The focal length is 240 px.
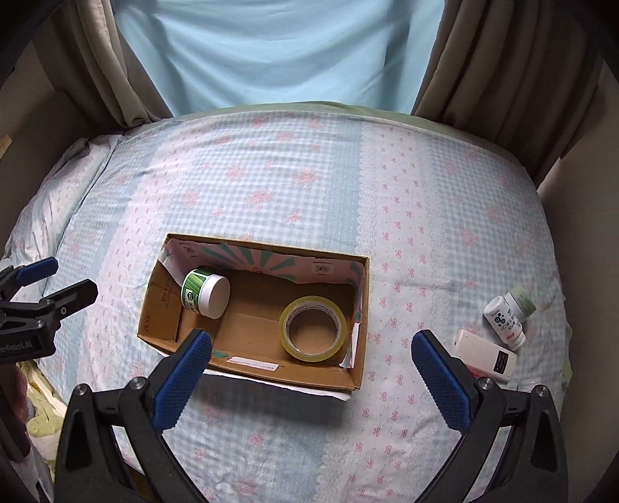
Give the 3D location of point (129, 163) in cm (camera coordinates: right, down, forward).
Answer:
(-60.5, -34.0, 56.9)

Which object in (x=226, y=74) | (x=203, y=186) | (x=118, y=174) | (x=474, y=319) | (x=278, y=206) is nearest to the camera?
(x=474, y=319)

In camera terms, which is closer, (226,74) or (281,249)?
(281,249)

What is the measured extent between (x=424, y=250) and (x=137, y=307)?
0.575 m

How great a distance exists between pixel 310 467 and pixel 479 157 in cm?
81.0

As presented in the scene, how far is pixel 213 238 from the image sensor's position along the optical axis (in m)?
0.321

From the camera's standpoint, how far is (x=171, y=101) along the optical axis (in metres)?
0.801

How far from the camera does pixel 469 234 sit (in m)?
0.406

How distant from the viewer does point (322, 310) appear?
1.209 feet

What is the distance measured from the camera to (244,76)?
2.294 feet

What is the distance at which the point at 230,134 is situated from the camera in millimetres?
562

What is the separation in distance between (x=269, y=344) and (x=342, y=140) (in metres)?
0.485

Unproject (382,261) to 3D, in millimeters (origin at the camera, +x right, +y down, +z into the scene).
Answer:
(127, -5, 400)

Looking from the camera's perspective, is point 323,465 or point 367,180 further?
point 367,180

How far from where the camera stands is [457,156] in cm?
49.5

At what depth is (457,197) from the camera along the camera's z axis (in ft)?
1.460

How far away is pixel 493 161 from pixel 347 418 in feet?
2.401
